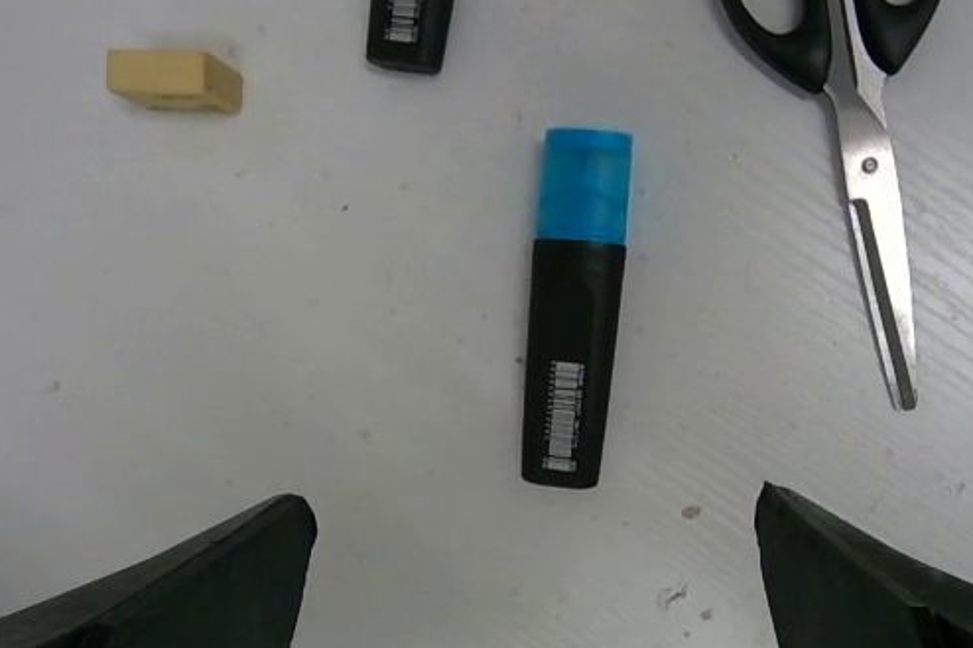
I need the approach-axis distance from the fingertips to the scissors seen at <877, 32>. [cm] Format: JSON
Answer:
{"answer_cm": 13.8}
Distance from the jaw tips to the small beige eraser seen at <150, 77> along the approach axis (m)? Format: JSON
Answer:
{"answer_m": 0.144}
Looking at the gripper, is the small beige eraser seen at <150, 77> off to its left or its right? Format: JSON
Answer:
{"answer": "left"}
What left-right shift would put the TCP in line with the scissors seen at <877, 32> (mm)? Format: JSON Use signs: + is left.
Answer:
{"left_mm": -95}
